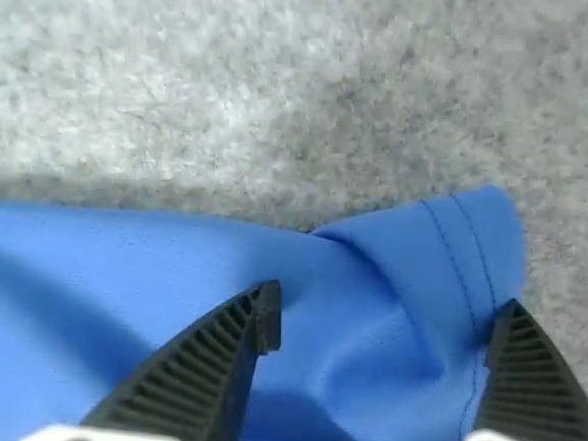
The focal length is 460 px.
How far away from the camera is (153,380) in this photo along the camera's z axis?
0.299 feet

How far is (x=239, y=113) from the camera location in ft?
0.43

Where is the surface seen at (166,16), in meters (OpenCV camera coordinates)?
(-0.035, -0.056, 0.127)

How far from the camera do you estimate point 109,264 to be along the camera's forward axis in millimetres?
130

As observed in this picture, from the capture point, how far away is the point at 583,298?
13.6 cm

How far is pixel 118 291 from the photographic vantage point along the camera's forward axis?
0.434 ft

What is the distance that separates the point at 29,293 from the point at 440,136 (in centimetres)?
12.4

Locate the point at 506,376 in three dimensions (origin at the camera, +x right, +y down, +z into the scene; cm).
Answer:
(4.3, 3.2, 9.1)

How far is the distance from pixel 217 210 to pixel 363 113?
0.169ft

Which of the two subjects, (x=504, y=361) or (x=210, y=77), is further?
(x=210, y=77)

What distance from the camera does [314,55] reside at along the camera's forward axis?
126 millimetres

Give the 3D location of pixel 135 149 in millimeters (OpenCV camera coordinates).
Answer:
(-46, -21, 136)

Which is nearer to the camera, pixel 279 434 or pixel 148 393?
pixel 148 393

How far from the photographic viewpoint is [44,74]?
0.13 metres

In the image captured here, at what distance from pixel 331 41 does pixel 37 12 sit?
0.08m

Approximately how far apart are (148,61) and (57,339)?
0.275ft

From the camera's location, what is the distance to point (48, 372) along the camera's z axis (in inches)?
5.38

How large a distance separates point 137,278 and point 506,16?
123 mm

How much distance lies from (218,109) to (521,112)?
85 mm

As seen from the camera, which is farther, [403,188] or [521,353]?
[403,188]

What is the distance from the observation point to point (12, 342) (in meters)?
0.14
